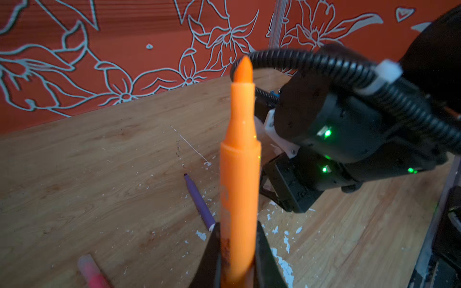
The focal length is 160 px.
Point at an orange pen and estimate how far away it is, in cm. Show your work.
Position in the image: (240, 145)
Edge pixels: (220, 171), (259, 173)
Span in pixels = sqrt((259 - 220)^2 + (173 - 171)^2) = 39 px
Actual span ≈ 1.5 cm
Depth = focal length * actual span / span in pixels = 160 * 1.5 / 39 = 6.2 cm
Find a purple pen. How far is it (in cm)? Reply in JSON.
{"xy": [204, 211], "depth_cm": 28.1}
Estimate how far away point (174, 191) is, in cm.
31.6
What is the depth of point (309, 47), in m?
0.71
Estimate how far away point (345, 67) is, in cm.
8.2
